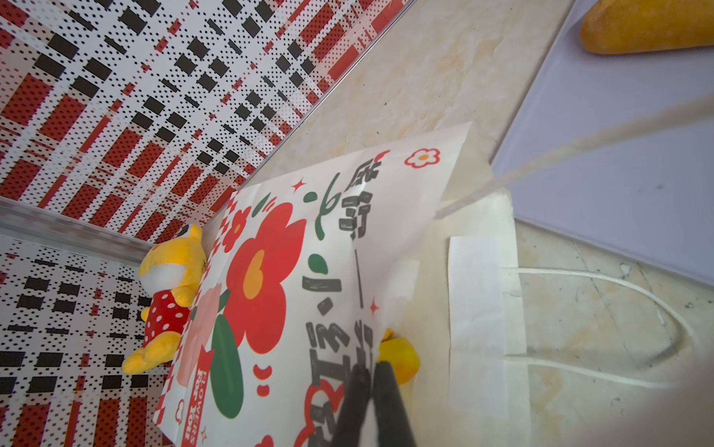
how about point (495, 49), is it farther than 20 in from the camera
No.

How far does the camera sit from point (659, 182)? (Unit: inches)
7.2 in.

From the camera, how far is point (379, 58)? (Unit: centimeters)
44.3 cm.

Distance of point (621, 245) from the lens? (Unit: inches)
7.2 in.

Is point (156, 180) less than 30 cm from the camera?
No.

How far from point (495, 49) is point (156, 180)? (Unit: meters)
0.578 m.

